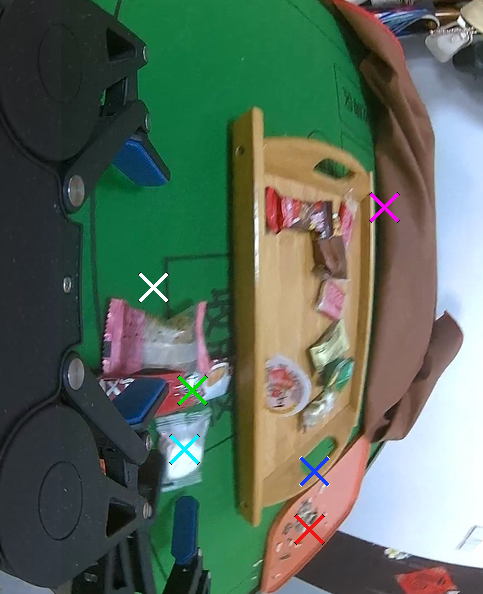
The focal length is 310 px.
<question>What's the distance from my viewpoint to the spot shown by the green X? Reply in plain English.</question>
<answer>The camera depth at the spot shown by the green X is 19.6 cm.</answer>
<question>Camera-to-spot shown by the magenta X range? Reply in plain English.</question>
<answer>The range from the camera to the spot shown by the magenta X is 46.7 cm.</answer>
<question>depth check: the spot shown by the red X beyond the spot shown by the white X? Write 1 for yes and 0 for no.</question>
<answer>1</answer>
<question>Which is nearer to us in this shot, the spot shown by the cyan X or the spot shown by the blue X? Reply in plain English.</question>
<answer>In this photo, of the spot shown by the cyan X and the spot shown by the blue X, the one closer to the camera is the spot shown by the cyan X.</answer>
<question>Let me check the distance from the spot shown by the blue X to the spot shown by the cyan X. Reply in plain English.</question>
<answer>Measured point to point, the spot shown by the blue X and the spot shown by the cyan X are 22.0 cm apart.</answer>
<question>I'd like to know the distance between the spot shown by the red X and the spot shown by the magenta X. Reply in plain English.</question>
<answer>The 3D distance between the spot shown by the red X and the spot shown by the magenta X comes to 59.0 cm.</answer>
